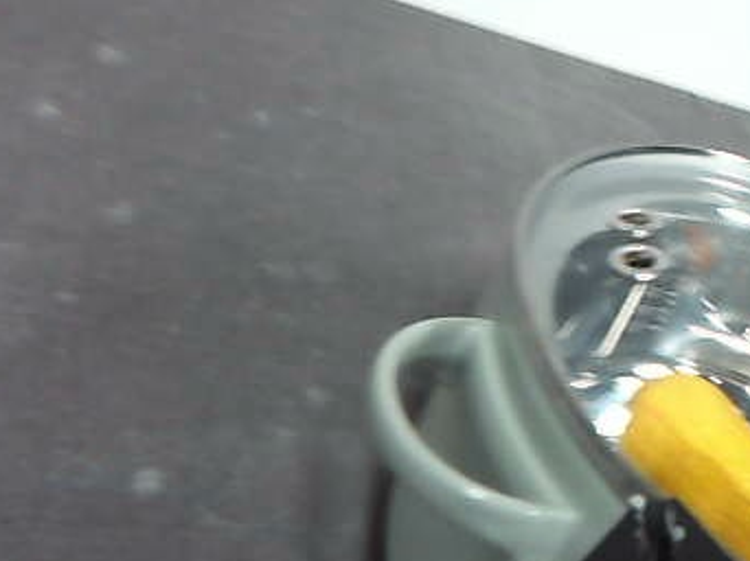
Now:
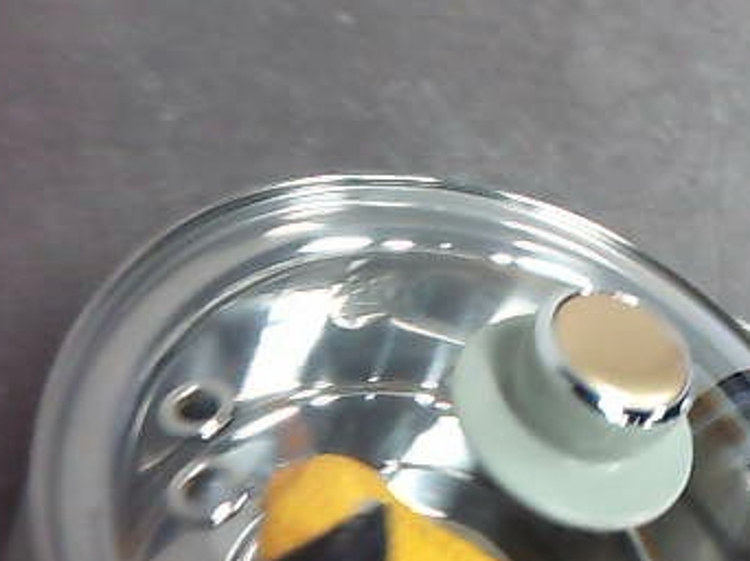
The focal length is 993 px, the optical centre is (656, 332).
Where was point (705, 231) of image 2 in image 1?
out of view
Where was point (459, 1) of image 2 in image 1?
out of view
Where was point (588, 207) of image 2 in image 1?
out of view
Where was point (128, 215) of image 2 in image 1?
hidden
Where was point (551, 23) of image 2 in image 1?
out of view
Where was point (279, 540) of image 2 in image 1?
[646, 414]
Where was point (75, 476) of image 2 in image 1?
[538, 260]
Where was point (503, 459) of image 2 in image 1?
out of view
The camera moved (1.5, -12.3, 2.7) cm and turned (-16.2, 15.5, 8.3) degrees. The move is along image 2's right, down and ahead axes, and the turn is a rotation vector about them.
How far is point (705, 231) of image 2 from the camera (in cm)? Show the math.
In image 1: out of view, so can't triangulate
Depth by eye ≈ 68.7 cm
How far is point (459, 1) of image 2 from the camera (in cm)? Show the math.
In image 1: out of view, so can't triangulate
Depth by eye ≈ 74.2 cm
